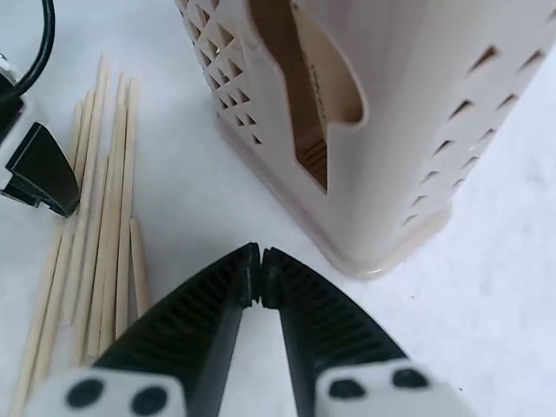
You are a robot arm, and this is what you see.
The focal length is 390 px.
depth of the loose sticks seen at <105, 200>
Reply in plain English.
It's 8.8 in away.

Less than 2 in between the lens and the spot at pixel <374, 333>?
nope

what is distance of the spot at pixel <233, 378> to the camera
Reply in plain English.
Roughly 6.9 in from the viewpoint.

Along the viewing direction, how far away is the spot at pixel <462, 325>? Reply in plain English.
That's 6.9 in.

